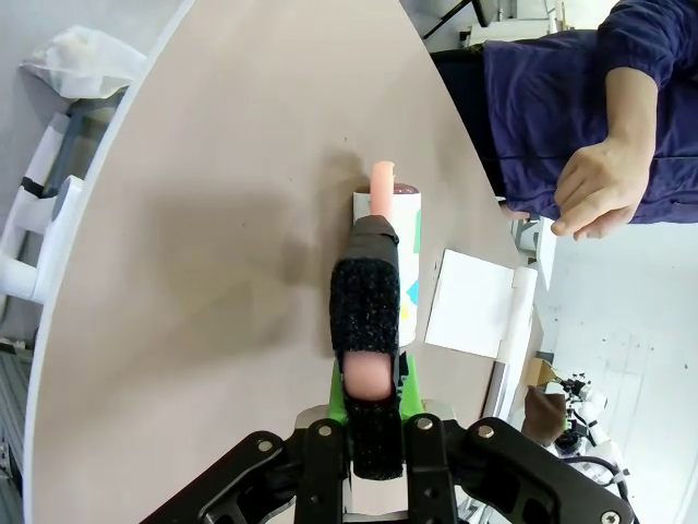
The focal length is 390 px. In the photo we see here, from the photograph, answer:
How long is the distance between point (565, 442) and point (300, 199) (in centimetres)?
109.8

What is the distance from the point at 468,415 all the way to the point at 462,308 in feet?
1.097

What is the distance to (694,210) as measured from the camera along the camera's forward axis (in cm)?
48.7

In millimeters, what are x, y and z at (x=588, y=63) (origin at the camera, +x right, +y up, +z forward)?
(344, 325, 448)

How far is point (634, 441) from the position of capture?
8.725 feet

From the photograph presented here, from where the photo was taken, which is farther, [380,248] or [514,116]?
[514,116]

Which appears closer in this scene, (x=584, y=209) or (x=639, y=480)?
(x=584, y=209)

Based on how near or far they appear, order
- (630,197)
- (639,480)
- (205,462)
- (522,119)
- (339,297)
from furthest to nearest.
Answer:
1. (639,480)
2. (522,119)
3. (630,197)
4. (205,462)
5. (339,297)

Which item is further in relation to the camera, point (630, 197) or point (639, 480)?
point (639, 480)

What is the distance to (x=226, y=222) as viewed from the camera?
0.572 ft

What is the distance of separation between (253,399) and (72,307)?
115mm

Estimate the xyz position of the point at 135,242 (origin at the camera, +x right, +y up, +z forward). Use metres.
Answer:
(-0.086, 0.016, 0.137)

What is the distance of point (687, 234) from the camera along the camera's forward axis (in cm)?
260.6

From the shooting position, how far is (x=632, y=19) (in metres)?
0.347

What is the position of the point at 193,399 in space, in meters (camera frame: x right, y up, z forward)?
(-0.078, -0.055, 0.171)

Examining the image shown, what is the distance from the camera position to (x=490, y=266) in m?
0.418

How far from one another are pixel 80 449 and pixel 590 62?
2.254 ft

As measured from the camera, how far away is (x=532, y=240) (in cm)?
129.7

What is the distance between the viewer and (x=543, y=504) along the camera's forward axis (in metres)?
0.074

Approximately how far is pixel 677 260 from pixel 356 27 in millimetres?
3852

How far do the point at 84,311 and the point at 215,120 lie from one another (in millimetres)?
98

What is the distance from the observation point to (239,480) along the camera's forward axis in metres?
0.084

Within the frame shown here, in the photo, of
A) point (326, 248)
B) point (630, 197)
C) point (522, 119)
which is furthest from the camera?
point (522, 119)
